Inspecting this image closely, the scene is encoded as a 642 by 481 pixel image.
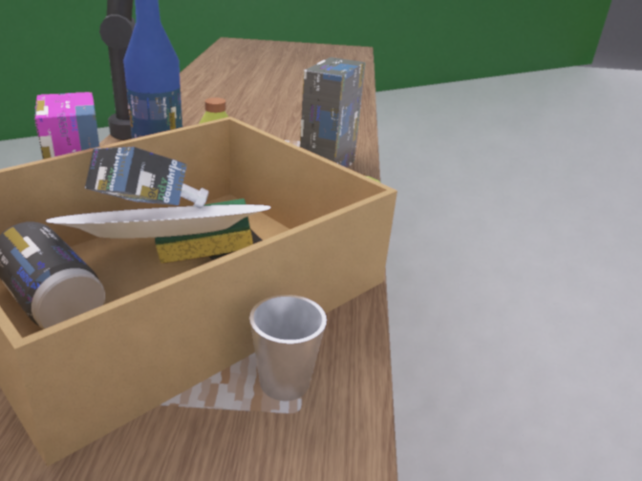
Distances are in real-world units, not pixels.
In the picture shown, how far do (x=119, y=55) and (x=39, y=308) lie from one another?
0.585 metres

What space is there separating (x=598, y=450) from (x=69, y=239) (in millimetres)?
1281

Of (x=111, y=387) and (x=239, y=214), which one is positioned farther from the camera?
(x=239, y=214)

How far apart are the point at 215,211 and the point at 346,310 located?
20.3cm

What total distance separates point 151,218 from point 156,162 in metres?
0.110

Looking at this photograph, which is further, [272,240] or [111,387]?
[272,240]

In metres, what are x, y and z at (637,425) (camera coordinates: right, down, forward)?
(0.782, 0.458, 1.438)

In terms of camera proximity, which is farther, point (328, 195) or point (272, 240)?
point (328, 195)

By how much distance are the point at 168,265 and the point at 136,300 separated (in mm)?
250

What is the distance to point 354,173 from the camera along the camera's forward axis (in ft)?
2.098

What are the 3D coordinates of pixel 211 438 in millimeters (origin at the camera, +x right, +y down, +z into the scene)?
(-90, 163, 453)

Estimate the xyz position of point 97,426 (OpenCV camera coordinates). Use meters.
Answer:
(-0.179, 0.149, 0.436)

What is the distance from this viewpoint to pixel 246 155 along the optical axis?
771mm

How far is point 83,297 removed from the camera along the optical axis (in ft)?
1.726

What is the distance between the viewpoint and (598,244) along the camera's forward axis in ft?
7.294

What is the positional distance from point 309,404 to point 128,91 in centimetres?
51.9

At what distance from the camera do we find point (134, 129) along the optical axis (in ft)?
2.598

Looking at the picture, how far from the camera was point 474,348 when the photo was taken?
163.6 cm

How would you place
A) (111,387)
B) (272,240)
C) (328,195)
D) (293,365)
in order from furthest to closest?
(328,195) → (272,240) → (293,365) → (111,387)

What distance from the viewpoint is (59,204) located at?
644mm

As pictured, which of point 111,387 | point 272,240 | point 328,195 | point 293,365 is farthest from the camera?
point 328,195

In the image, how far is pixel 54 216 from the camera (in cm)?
64.5

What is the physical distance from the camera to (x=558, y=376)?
1.565 metres
